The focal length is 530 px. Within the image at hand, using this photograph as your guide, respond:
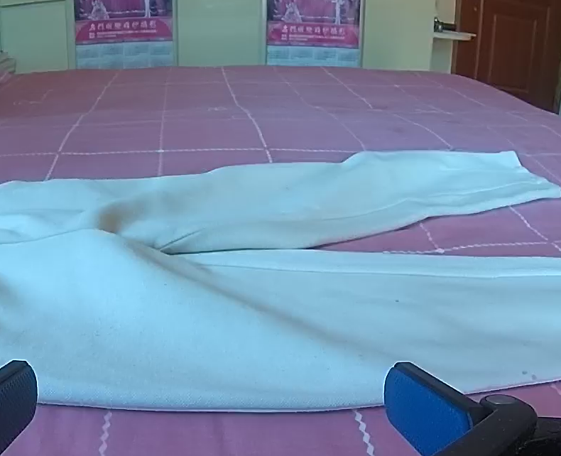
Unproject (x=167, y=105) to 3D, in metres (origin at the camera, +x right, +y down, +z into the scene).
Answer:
(-0.185, -0.206, 0.861)

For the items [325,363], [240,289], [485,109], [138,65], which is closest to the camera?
[325,363]

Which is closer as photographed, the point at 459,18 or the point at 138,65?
the point at 138,65

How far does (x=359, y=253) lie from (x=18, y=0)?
195.9cm

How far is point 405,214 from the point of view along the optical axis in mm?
494

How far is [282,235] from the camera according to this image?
1.440ft

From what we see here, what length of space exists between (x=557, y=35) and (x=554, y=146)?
259.9cm

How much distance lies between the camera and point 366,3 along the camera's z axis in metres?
2.059

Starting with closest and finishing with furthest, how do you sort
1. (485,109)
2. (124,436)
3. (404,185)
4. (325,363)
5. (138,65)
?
1. (124,436)
2. (325,363)
3. (404,185)
4. (485,109)
5. (138,65)

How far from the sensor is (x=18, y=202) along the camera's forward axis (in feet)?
1.501

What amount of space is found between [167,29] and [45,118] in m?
1.315

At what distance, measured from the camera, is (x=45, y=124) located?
0.749m

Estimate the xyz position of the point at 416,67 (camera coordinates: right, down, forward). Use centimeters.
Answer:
(61.0, -70.1, 222.1)

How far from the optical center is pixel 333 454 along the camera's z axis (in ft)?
0.814

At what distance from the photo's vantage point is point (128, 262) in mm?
369

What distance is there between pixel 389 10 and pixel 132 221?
6.426ft

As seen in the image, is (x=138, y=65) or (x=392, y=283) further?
(x=138, y=65)

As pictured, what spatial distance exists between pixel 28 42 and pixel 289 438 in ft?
6.765

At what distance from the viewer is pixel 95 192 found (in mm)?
481

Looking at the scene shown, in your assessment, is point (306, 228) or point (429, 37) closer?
point (306, 228)

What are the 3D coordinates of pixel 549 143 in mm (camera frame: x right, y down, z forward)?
(437, -134, 774)

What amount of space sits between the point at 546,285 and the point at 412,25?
2.013 m

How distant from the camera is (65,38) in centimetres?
187.9
